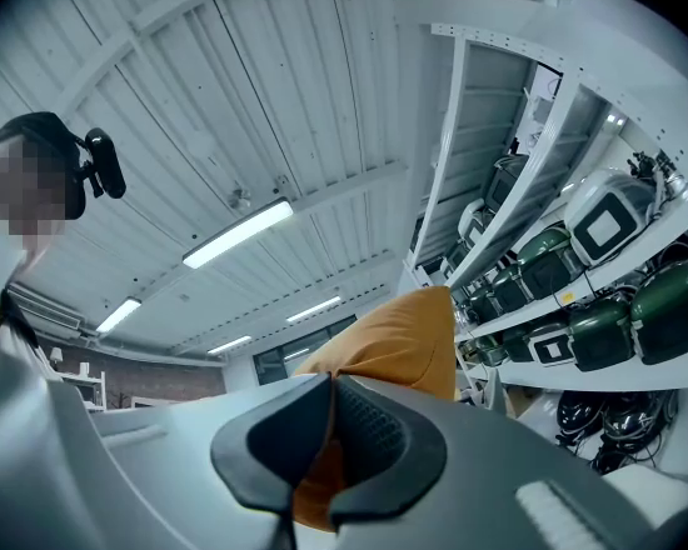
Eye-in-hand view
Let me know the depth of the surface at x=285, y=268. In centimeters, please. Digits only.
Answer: 287
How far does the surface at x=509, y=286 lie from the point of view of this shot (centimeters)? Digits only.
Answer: 91
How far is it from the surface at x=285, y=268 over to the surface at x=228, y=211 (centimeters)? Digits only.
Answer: 134
